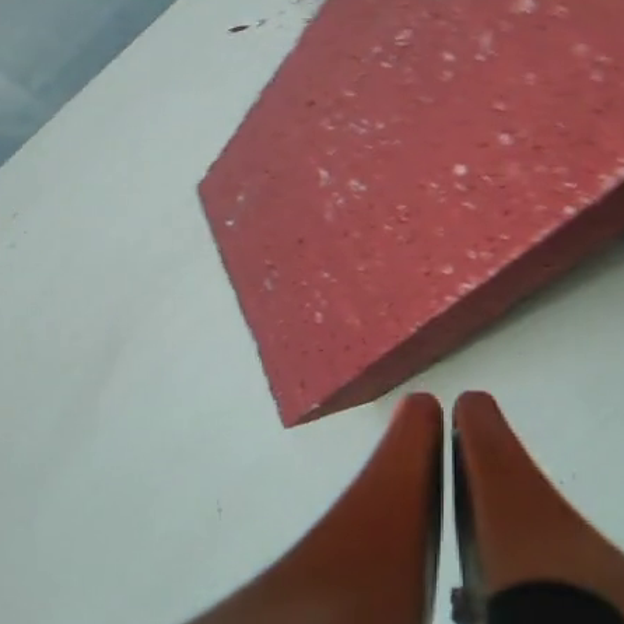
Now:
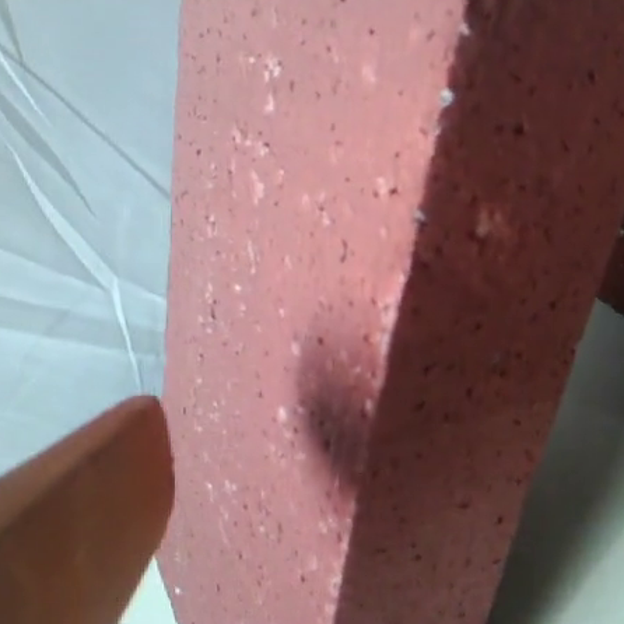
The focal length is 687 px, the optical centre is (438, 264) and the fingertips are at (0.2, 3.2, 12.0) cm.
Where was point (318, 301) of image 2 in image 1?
[552, 122]
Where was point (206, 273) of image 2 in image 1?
[407, 20]
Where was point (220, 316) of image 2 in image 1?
[414, 64]
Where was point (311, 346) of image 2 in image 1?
[524, 146]
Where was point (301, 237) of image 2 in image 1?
[558, 70]
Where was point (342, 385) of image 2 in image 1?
[546, 186]
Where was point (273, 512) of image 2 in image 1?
[410, 224]
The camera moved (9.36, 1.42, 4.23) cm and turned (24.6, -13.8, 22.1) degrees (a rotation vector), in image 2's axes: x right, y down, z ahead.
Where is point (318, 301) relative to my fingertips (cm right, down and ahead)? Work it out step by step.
Same point in image 1: (552, 122)
Lens distortion: small
Corrected for the turn = (552, 122) rotated by (-24.6, 13.8, -22.1) degrees = (720, 347)
Shift in x = 720 - 318 = 402 px
Pixels from centre = 720 - 438 = 282 px
Depth = (focal length * move right - pixels from centre * move ahead) / shift = (687 * 9.36 - 282 * 4.23) / 402 = (6430.32 - 1192.86) / 402 = 5237.46 / 402 = 13.0 cm
Right of the camera = (x - centre x) * depth / focal length = (318 - 438) * 13.0 / 687 = -2.3 cm
Down from the camera = (y - centre y) * depth / focal length = (301 - 264) * 13.0 / 687 = 0.7 cm
Offset = (right, down, depth) - fingertips = (-2.3, 0.7, 13.0) - (0.2, 3.2, 12.0) = (-2.5, -2.5, 1.0) cm
Between the fingers? no
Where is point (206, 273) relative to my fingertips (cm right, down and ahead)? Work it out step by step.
Same point in image 1: (407, 20)
Lens distortion: small
Corrected for the turn = (407, 20) rotated by (-24.6, 13.8, -22.1) degrees = (539, 315)
Shift in x = 539 - 206 = 333 px
Pixels from centre = 539 - 438 = 101 px
Depth = (focal length * move right - pixels from centre * move ahead) / shift = (687 * 9.36 - 101 * 4.23) / 333 = (6430.32 - 427.23) / 333 = 6003.09 / 333 = 18.0 cm
Right of the camera = (x - centre x) * depth / focal length = (206 - 438) * 18.0 / 687 = -6.1 cm
Down from the camera = (y - centre y) * depth / focal length = (273 - 264) * 18.0 / 687 = 0.2 cm
Offset = (right, down, depth) - fingertips = (-6.1, 0.2, 18.0) - (0.2, 3.2, 12.0) = (-6.3, -3.0, 6.0) cm
Between the fingers? no
